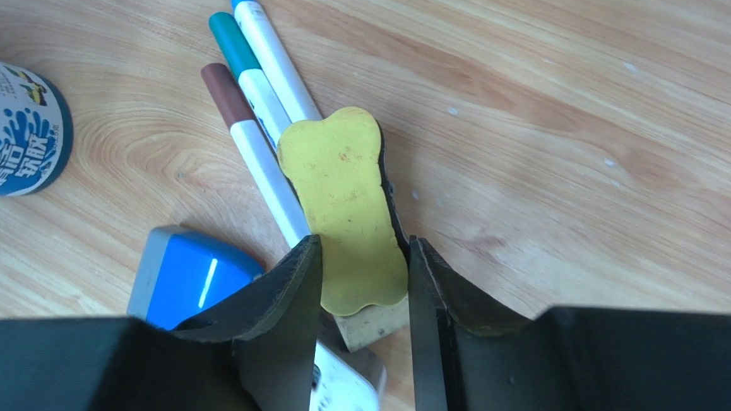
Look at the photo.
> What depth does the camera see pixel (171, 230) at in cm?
18.0 centimeters
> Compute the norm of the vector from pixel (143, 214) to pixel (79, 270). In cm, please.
4.6 centimeters
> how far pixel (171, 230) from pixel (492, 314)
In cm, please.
15.1 centimeters
